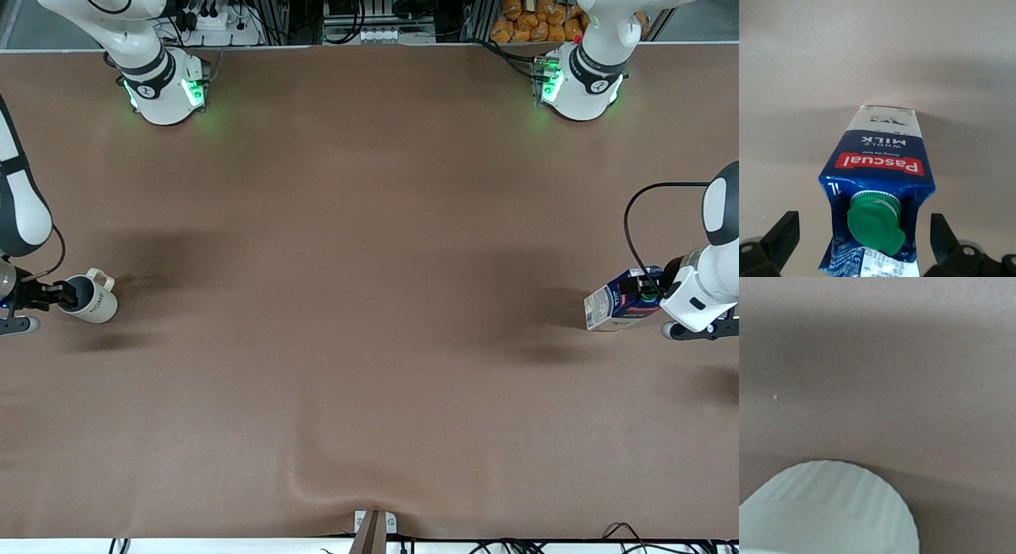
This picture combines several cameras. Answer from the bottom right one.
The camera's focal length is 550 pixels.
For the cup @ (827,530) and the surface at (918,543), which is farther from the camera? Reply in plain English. Looks like the surface at (918,543).
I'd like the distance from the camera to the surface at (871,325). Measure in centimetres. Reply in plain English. 22.0 cm.
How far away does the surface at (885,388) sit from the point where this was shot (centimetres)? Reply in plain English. It's 22.5 cm away.
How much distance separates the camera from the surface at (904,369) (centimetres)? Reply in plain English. Roughly 22.2 cm from the viewpoint.
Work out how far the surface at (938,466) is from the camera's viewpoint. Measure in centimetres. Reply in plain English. Depth: 22.9 cm.
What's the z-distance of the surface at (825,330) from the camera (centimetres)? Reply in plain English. Estimated at 22.3 cm.
